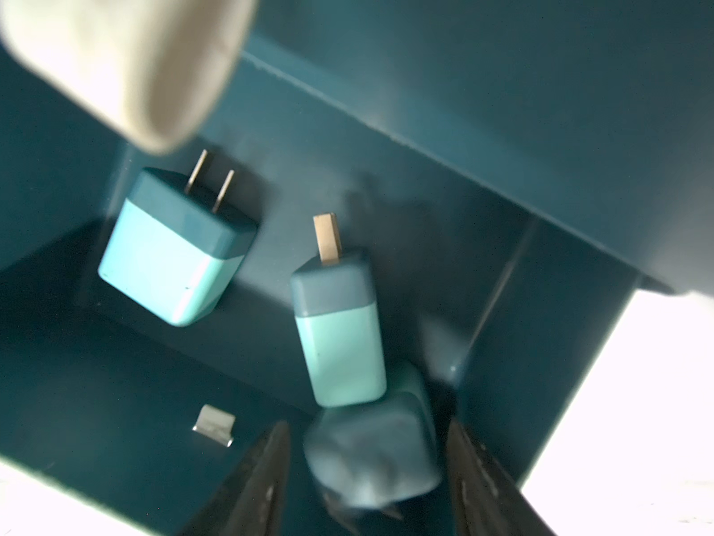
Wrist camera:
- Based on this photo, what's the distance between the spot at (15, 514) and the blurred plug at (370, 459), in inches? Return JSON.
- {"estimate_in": 12.4}
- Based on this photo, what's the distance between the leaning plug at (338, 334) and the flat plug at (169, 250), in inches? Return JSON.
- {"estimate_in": 3.2}
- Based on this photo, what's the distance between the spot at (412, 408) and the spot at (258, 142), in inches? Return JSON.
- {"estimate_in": 5.1}
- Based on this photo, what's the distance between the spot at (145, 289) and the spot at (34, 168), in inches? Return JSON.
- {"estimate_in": 2.4}
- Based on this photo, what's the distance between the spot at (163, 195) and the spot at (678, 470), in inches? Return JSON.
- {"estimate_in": 14.7}
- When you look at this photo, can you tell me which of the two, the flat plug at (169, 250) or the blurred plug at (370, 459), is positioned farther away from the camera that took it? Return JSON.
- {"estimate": "flat plug"}
